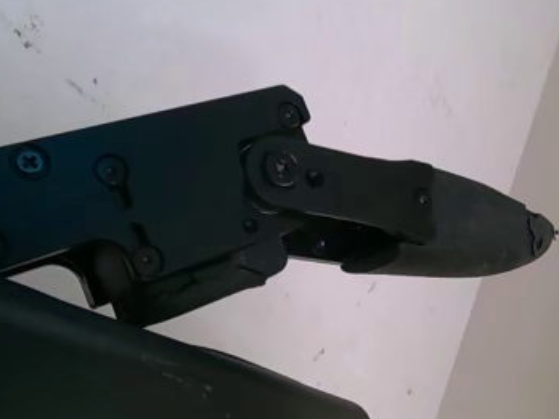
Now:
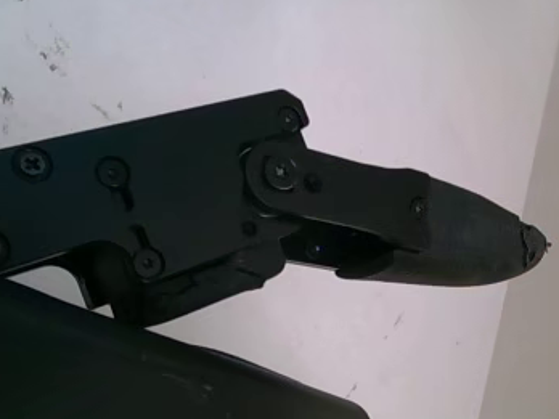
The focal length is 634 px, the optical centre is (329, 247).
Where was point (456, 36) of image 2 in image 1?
[455, 8]
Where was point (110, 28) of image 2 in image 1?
[86, 5]
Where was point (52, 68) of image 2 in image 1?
[26, 45]
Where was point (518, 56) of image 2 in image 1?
[520, 29]
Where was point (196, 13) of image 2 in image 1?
out of view
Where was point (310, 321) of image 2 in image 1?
[282, 289]
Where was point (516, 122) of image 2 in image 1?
[512, 96]
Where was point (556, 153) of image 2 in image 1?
[551, 128]
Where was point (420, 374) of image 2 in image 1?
[390, 341]
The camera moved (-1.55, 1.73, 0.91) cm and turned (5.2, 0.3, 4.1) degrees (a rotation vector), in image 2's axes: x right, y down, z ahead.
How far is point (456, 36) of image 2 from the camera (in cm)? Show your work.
Same point in image 1: (455, 8)
Lens distortion: small
Without the rotation = (455, 8) rotated by (-5.2, -0.3, -4.1) degrees = (433, 64)
Parallax in y = 64 - 36 = 28 px
Pixels from centre = 64 - 247 = -183 px
Depth = (focal length * move down - pixels from centre * move ahead) / parallax = (634 * 1.73 - (-183) * 0.91) / 28 = (1096.82 - (-166.53)) / 28 = 1263.35 / 28 = 45.1 cm
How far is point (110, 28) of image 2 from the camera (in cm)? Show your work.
Same point in image 1: (86, 5)
Lens distortion: small
Without the rotation = (86, 5) rotated by (-5.2, -0.3, -4.1) degrees = (75, 86)
Parallax in y = 86 - 28 = 58 px
Pixels from centre = 86 - 247 = -161 px
Depth = (focal length * move down - pixels from centre * move ahead) / parallax = (634 * 1.73 - (-161) * 0.91) / 58 = (1096.82 - (-146.51)) / 58 = 1243.33 / 58 = 21.4 cm
